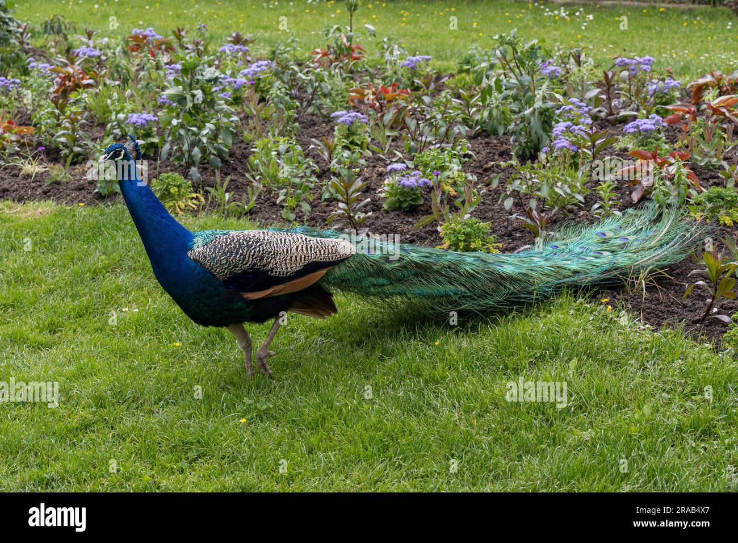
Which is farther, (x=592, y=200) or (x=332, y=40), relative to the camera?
(x=332, y=40)

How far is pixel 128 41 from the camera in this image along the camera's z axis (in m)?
9.98

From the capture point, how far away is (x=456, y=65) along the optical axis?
983 cm

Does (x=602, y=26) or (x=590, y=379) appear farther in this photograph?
(x=602, y=26)

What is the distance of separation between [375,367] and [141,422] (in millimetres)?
1352

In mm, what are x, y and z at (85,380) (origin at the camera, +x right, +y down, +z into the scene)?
(-1664, 638, 4625)

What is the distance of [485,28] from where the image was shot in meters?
13.0

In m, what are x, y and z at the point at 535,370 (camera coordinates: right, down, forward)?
(0.94, 0.56, 4.43)

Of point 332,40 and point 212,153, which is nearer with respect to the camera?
point 212,153

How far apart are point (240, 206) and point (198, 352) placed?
6.53 feet

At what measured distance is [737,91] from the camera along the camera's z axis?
7613 millimetres

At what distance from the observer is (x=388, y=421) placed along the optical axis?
4.14 m

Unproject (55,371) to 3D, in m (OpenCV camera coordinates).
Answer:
(-1.87, 0.59, 4.70)

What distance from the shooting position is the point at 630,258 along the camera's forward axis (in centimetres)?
511

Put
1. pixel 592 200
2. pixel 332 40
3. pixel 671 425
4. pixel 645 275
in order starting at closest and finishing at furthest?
pixel 671 425, pixel 645 275, pixel 592 200, pixel 332 40

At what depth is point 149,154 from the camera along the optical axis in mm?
7512

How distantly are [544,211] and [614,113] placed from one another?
2.34 m

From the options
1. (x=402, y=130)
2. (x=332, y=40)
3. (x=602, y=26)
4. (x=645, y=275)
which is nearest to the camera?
(x=645, y=275)

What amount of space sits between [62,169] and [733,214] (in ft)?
18.8

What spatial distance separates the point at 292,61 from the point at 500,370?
6.25m

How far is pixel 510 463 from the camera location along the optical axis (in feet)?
12.5

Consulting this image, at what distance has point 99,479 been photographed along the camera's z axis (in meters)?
3.89

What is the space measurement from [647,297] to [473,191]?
182cm
